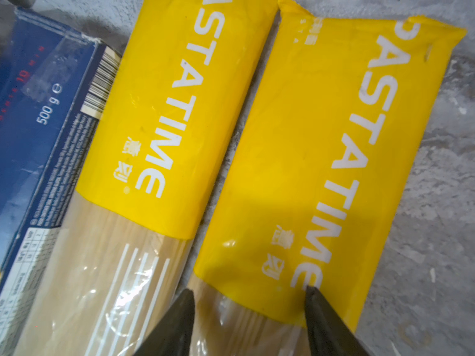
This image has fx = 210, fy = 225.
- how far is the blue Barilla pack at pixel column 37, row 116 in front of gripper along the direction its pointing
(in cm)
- 5.6 cm
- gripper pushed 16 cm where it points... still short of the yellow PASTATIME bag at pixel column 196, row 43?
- no
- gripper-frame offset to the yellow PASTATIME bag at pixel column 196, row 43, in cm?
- left by 3.0 cm / up by 10.1 cm / forward by 6.7 cm
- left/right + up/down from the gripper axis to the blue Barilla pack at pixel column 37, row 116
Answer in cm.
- left by 12.1 cm / up by 6.7 cm
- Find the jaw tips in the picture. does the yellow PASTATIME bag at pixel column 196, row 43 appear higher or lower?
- higher
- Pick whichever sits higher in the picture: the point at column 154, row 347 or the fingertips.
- the fingertips
